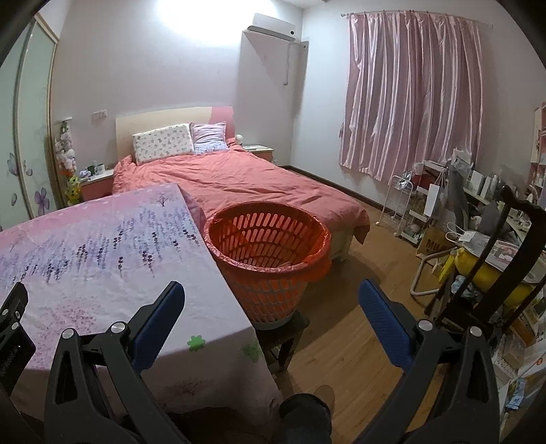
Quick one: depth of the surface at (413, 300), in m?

1.127 m.

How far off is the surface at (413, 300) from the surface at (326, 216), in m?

0.866 m.

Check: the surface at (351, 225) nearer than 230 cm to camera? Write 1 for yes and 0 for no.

1

